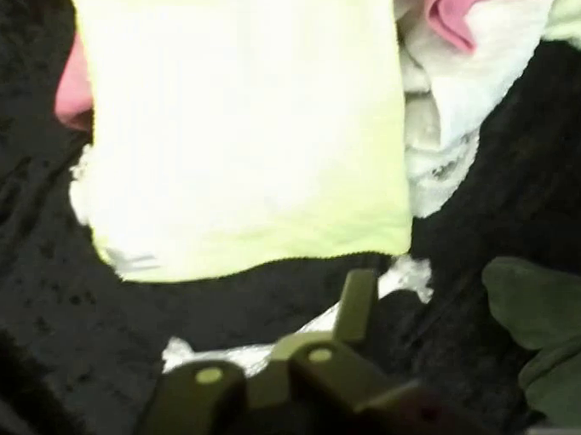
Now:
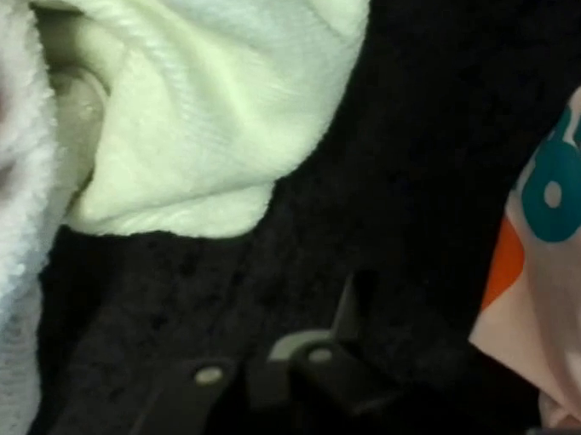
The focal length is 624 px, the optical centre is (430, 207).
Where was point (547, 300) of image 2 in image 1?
out of view
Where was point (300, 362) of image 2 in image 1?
on the gripper
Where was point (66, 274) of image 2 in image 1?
hidden
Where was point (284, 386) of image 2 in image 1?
on the gripper
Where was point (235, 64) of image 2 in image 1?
out of view
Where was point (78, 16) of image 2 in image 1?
out of view
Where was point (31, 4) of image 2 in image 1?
out of view
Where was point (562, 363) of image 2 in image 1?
out of view
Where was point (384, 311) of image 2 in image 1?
out of view
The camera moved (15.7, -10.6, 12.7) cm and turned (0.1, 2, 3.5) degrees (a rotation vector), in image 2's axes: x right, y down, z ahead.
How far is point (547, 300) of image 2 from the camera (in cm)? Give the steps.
Same point in image 1: out of view, so can't triangulate
Depth ~ 22.6 cm
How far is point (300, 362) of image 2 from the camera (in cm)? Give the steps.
Same point in image 1: it moves with the camera, so can't triangulate
Depth ~ 11.2 cm
